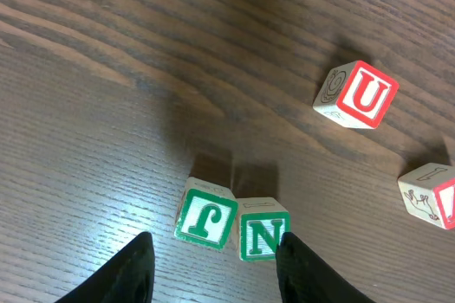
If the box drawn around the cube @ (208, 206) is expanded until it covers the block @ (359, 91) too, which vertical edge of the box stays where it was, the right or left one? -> Left
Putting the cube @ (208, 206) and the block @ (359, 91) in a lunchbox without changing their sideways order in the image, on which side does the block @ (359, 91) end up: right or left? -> Right
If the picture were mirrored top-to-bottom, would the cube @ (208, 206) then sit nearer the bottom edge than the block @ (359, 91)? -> No
